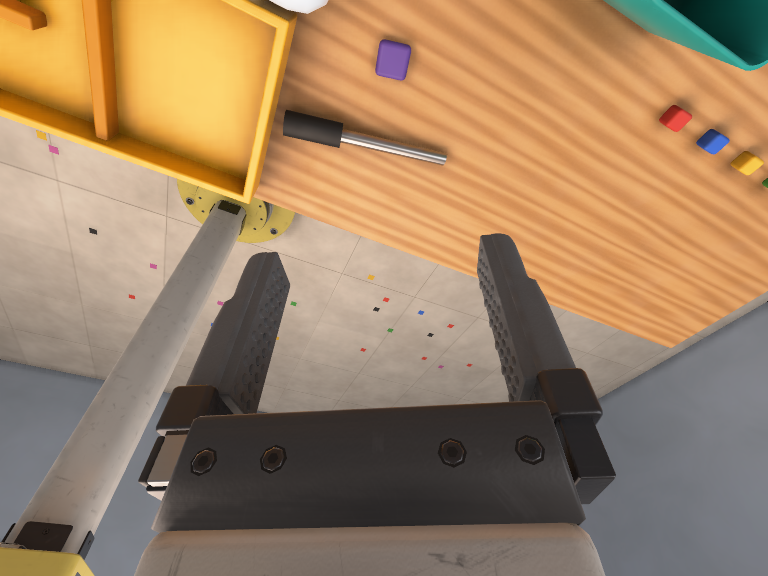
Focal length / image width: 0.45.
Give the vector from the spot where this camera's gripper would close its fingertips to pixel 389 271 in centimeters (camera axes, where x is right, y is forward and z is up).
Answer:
(2.3, 129.9, 5.5)

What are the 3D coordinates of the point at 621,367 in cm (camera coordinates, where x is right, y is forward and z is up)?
(122.8, 188.6, -41.1)

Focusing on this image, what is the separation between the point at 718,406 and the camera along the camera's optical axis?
5.182 feet

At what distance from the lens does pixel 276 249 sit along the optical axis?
1.35m

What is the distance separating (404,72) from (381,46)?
0.085 feet

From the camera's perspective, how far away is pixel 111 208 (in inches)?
48.65

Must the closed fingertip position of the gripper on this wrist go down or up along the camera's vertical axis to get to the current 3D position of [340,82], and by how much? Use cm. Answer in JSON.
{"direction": "up", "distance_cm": 16.5}

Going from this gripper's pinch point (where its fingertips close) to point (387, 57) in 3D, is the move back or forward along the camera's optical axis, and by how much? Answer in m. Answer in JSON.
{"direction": "forward", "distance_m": 0.160}

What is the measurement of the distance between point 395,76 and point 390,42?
2.4 centimetres

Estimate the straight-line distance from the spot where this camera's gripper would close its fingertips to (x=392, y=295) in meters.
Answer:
1.39

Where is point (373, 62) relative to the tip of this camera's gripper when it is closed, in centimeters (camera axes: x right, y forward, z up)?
(-0.7, 17.0, 17.6)

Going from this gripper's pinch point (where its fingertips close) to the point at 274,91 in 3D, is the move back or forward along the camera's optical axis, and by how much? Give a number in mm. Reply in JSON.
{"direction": "forward", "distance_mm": 155}

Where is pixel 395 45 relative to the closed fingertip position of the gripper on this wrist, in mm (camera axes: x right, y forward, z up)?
(11, 155, 180)

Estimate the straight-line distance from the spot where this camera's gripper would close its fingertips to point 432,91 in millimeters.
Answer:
248

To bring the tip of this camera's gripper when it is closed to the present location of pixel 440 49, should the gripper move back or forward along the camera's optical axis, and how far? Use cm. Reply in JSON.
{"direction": "forward", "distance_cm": 16.3}

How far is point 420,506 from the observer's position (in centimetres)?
5.7

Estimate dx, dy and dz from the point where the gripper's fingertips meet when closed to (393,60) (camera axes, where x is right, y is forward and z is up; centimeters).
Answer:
(0.9, 16.1, 17.2)

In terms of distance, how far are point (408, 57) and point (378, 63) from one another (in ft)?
0.08

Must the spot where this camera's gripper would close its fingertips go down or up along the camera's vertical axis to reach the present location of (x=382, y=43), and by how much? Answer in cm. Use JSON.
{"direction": "up", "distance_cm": 18.1}

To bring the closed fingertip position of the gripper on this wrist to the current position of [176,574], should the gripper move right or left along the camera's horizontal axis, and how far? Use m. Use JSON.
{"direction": "left", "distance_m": 0.029}
